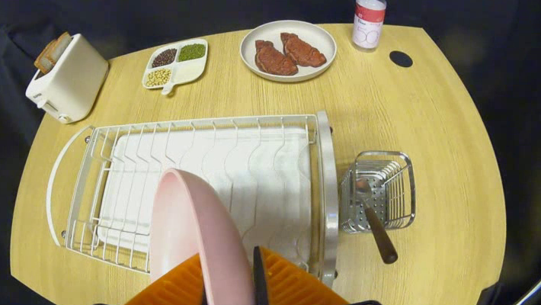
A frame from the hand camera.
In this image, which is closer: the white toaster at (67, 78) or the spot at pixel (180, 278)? The spot at pixel (180, 278).
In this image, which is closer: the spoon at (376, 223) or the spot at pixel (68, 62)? The spoon at (376, 223).
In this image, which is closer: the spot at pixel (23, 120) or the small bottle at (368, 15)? The small bottle at (368, 15).
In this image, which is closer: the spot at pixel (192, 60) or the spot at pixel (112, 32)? The spot at pixel (192, 60).
